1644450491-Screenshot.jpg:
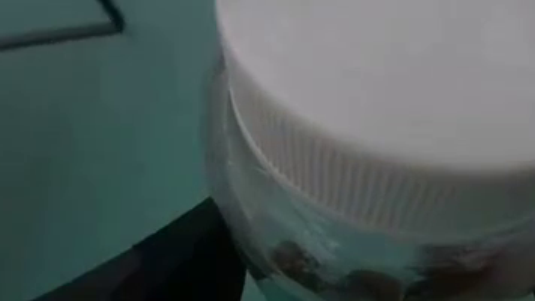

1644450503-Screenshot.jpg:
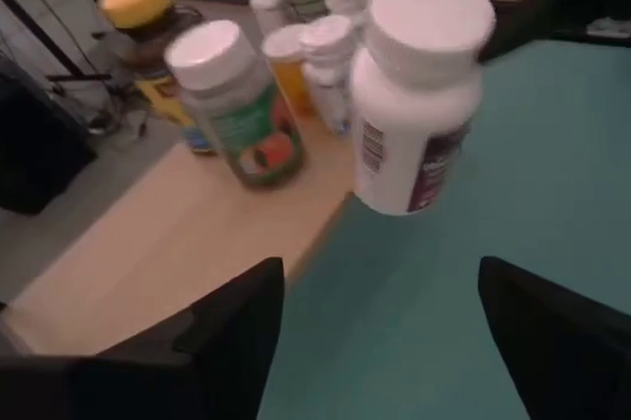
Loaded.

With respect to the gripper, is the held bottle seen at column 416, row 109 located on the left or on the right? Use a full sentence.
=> Relative to the gripper, the held bottle seen at column 416, row 109 is on the right.
